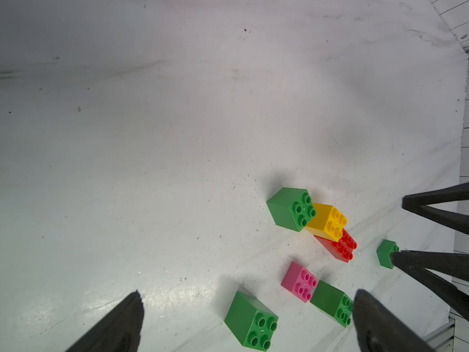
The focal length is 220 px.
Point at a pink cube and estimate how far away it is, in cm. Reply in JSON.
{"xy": [300, 281], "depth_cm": 26.2}
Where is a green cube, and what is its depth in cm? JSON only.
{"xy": [250, 320], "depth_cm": 20.5}
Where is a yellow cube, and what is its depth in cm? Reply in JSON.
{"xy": [326, 225], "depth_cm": 23.3}
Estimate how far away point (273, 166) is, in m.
0.262
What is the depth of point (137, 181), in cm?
18.5
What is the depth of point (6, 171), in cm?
14.4
